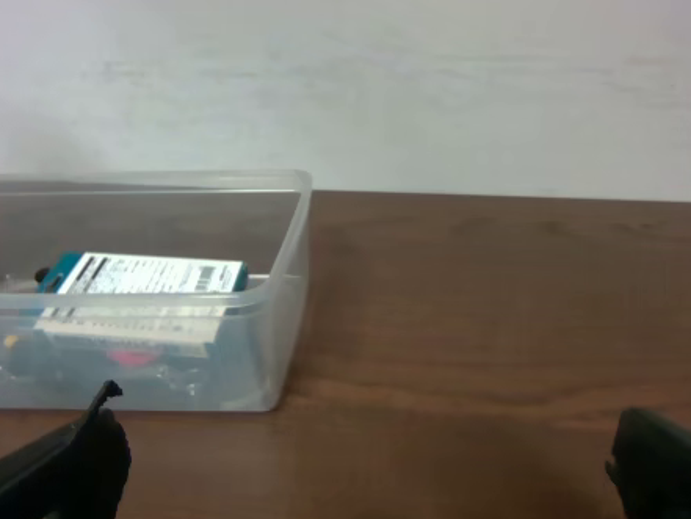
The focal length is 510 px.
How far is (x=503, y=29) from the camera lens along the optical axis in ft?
1.673

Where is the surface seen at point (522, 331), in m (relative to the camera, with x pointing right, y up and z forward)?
(0.135, -0.055, 0.382)

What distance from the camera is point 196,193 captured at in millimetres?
432

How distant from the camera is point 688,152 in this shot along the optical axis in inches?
21.18

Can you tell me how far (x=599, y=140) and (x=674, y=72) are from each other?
0.305 ft

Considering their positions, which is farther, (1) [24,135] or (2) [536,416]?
(1) [24,135]

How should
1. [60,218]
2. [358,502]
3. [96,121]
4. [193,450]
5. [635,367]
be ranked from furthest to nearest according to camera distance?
1. [96,121]
2. [60,218]
3. [635,367]
4. [193,450]
5. [358,502]

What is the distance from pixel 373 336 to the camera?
0.387 metres

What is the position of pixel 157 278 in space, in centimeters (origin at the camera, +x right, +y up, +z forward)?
(-13.4, -1.4, 36.9)

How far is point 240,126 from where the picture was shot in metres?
0.614

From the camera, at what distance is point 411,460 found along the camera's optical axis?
289mm

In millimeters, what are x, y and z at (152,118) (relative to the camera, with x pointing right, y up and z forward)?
(-234, 172, 628)

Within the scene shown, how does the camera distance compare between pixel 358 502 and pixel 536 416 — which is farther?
pixel 536 416

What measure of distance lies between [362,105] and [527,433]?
1.315ft

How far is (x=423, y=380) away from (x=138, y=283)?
21.2cm

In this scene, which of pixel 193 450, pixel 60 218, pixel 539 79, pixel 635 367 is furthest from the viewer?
pixel 539 79

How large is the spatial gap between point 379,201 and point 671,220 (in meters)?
0.317

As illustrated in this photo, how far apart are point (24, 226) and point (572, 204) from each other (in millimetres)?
553

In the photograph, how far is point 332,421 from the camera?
1.038 feet

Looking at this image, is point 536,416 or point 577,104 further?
point 577,104

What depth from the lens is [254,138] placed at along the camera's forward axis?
2.026 ft

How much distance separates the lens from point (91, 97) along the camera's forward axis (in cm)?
62.8

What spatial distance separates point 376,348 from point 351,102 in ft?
1.036
